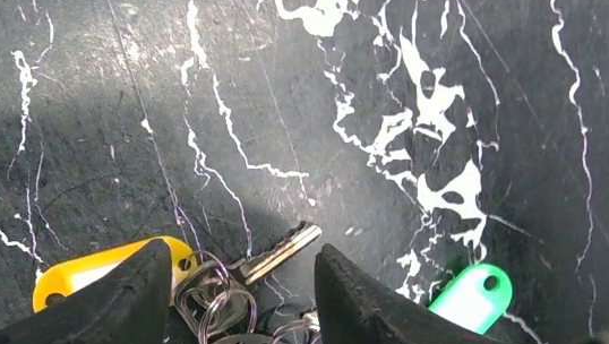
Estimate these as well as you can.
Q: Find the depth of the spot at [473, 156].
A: 18.8 centimeters
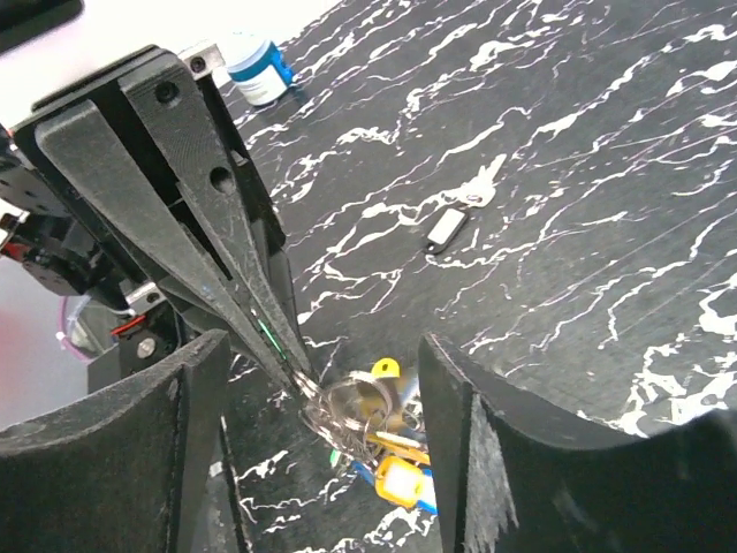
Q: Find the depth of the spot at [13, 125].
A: 15.5 centimeters
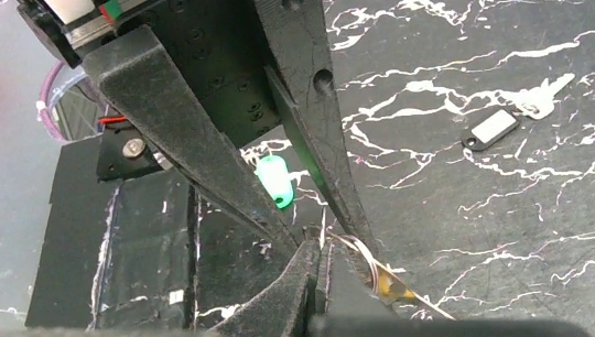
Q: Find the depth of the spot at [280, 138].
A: 38.7 centimeters
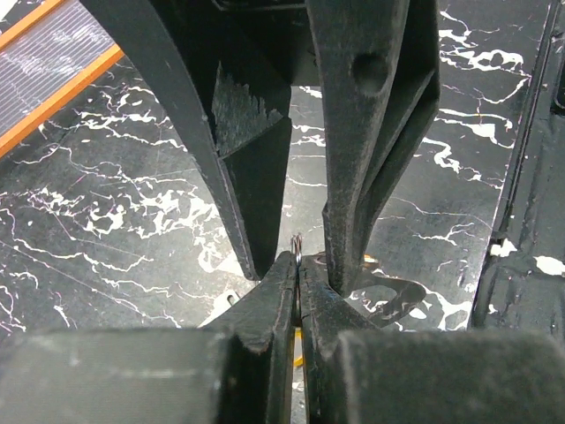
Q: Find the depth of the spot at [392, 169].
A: 13.2 centimeters
